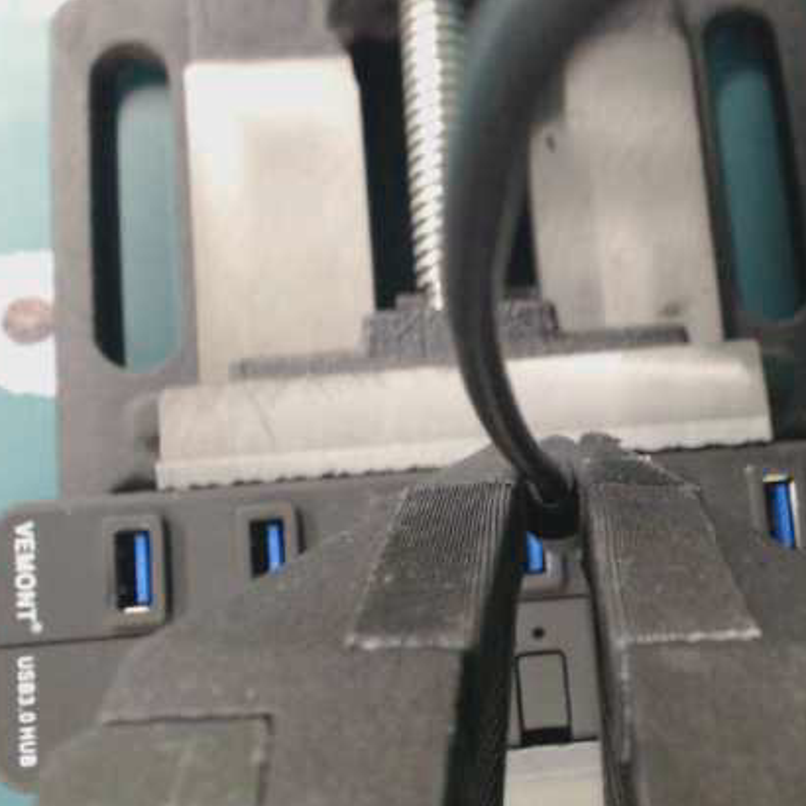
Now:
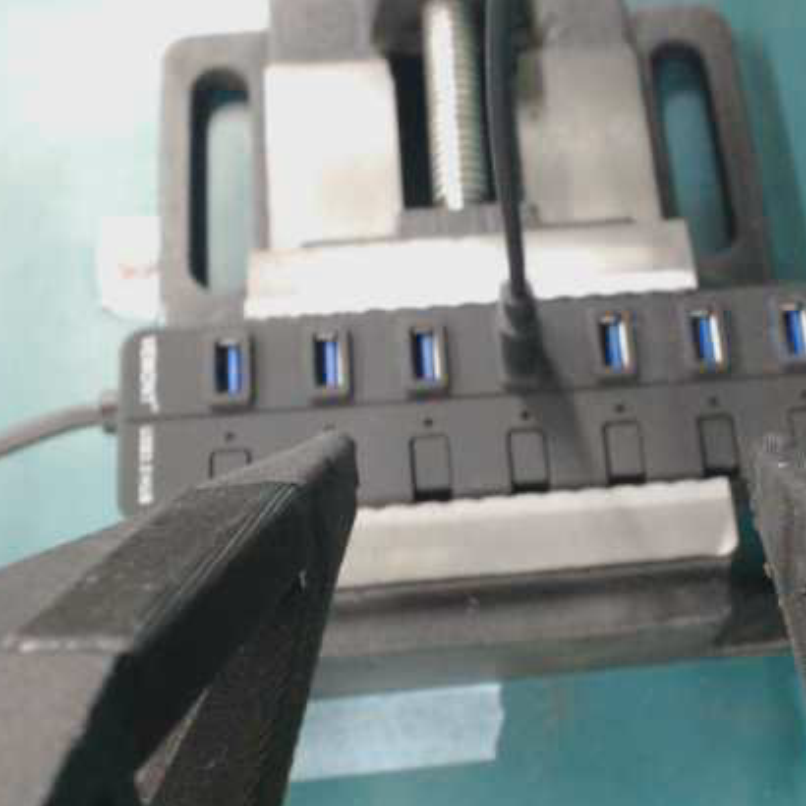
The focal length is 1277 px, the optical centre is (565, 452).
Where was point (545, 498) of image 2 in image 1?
[566, 753]
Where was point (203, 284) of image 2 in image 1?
[117, 360]
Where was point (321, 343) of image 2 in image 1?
[261, 527]
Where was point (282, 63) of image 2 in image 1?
[207, 59]
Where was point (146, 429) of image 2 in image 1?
[26, 658]
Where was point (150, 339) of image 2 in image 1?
[27, 524]
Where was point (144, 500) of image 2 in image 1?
[26, 761]
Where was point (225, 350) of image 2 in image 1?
[129, 541]
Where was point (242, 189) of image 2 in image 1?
[165, 212]
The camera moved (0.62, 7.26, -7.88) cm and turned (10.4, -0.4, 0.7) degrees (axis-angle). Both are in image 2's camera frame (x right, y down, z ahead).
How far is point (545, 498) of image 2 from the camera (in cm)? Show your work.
Same point in image 1: (566, 753)
Lens distortion: small
Corrected for the turn = (566, 753) rotated by (-10.4, 0.4, -0.7) degrees = (581, 1012)
Disparity in y = 1012 - 498 = 514 px
Pixels from centre = 1012 - 452 = 560 px
Depth = (focal length * move down - pixels from centre * move ahead) / disparity = (1277 * 7.26 - 560 * (-7.88)) / 514 = (9271.02 - (-4412.8)) / 514 = 13683.82 / 514 = 26.6 cm
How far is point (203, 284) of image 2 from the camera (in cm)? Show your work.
Same point in image 1: (117, 360)
Lens distortion: small
Corrected for the turn = (117, 360) rotated by (-10.4, 0.4, -0.7) degrees = (126, 598)
Disparity in y = 598 - 284 = 314 px
Pixels from centre = 598 - 452 = 146 px
Depth = (focal length * move down - pixels from centre * move ahead) / disparity = (1277 * 7.26 - 146 * (-7.88)) / 314 = (9271.02 - (-1150.48)) / 314 = 10421.5 / 314 = 33.2 cm
